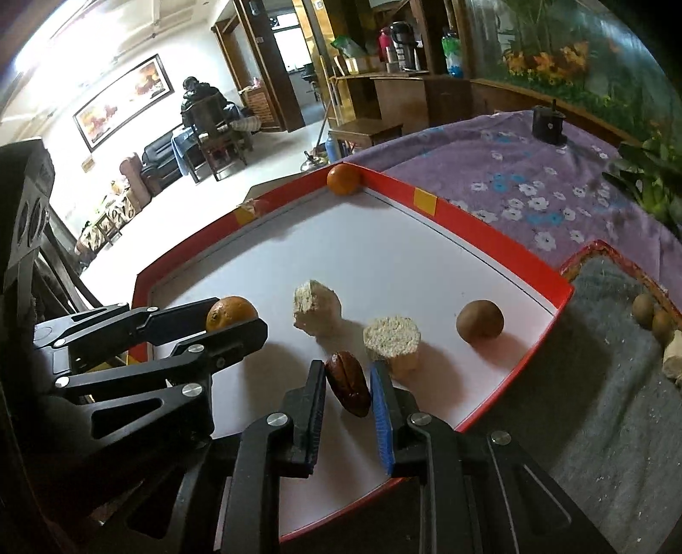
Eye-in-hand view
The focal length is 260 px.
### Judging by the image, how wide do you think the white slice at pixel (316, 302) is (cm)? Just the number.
2.6

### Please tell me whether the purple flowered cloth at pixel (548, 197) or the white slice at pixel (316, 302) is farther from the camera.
purple flowered cloth

